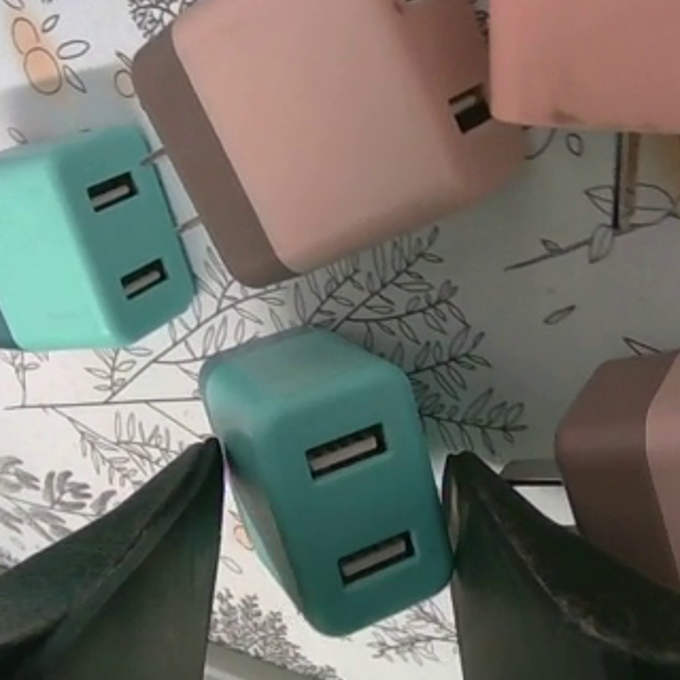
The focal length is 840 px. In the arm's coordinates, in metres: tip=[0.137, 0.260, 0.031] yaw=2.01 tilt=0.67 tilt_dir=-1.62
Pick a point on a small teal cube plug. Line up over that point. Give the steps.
Small teal cube plug: at (311, 413)
Where the gripper would land: (332, 469)
Error right in the picture ≈ 0.007 m (measured parallel to the ground, though from here the point appears left of the landing spot)
Error up in the picture ≈ 0.023 m
Picture right, in the arm's axes = (cos(yaw), sin(yaw)) = (cos(2.01), sin(2.01)) = (-0.425, 0.905)
Picture up, in the arm's axes = (-sin(yaw), cos(yaw)) = (-0.905, -0.425)
Move = error right × picture right + error up × picture up = 0.007 × (-0.425, 0.905) + 0.023 × (-0.905, -0.425) = (-0.024, -0.003) m
Target = tip + move = (0.137, 0.260) + (-0.024, -0.003) = (0.113, 0.257) m
Distance to move = √((-0.024)² + (-0.003)²) = 0.024 m
Lined up before the move (within 0.02 m)? 0.024 ≥ 0.02, so no
